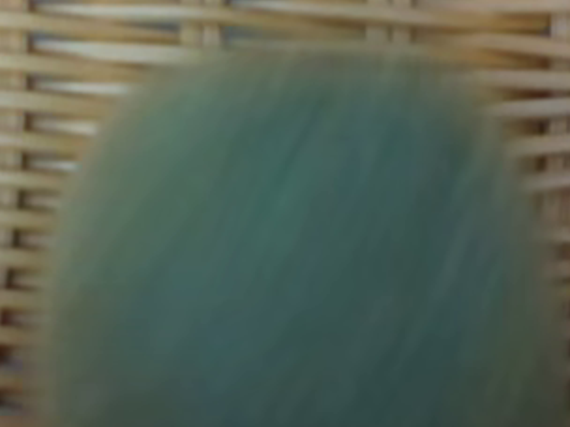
camera-to-pixel 113,40 distance (metres): 0.17
pixel 17,220 depth (metres): 0.16
pixel 47,178 depth (from camera) (metres): 0.16
